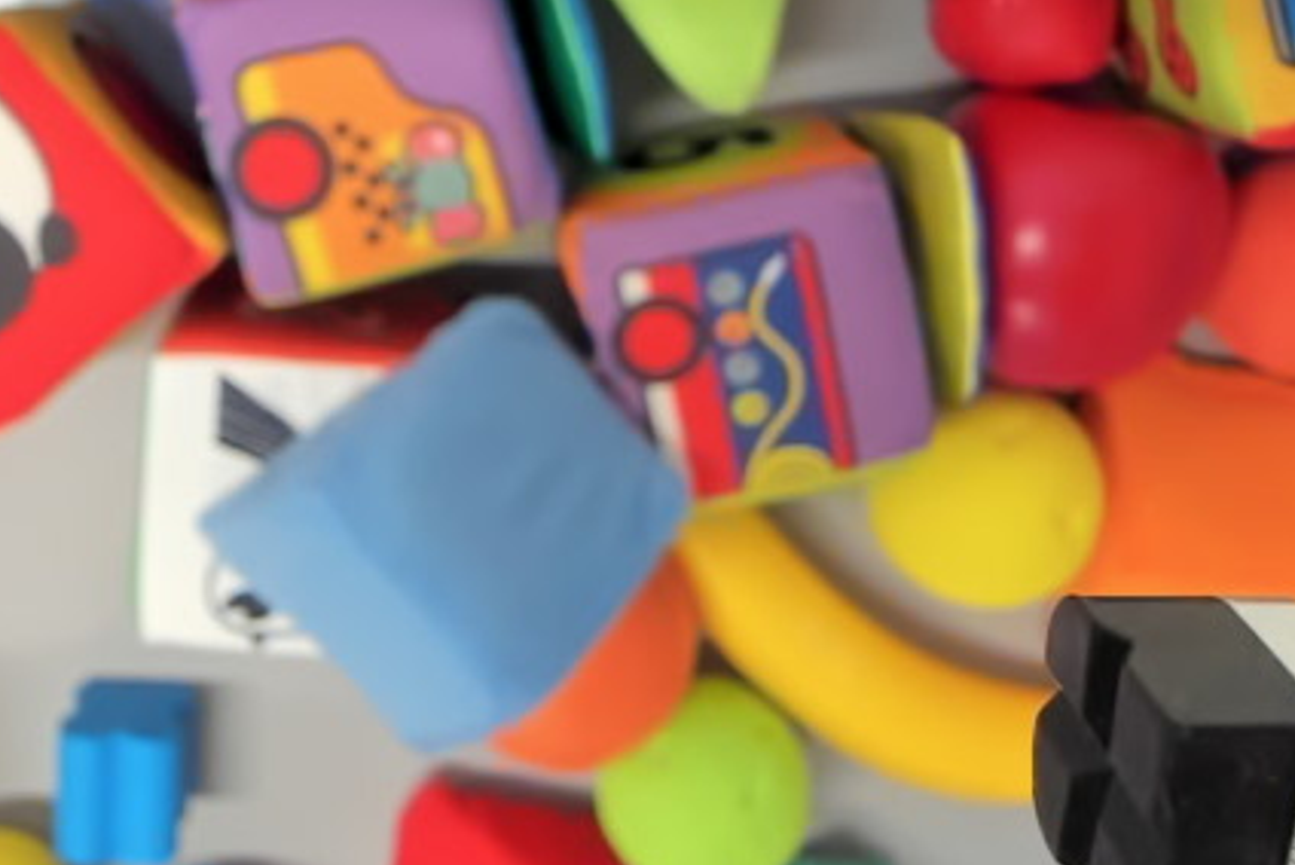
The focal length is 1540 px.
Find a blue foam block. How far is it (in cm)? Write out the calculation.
Pixel: (465, 527)
Opposite edges: (325, 649), (610, 405)
Span in pixels = sqrt((610 - 325)^2 + (649 - 405)^2) = 375 px
Real span ≈ 8.9 cm
Distance = focal length * real span / span in pixels = 1540 * 8.9 / 375 = 36.5 cm
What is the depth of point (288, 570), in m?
0.36
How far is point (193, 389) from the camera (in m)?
0.38
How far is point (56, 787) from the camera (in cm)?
49.2
